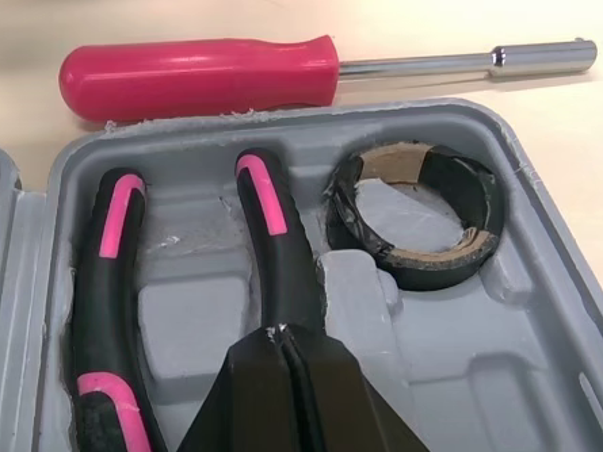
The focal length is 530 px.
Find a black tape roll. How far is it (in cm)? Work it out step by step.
Position in the image: (469, 187)
Endpoints: (330, 204), (501, 228)
Span in pixels = √((501 - 330)² + (228 - 204)²) = 173 px
Actual span ≈ 4.1 cm
Distance = focal length · actual span / span in pixels = 530 · 4.1 / 173 = 12.6 cm
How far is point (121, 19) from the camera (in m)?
0.22
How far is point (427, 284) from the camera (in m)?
0.13
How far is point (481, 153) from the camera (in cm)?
14.5
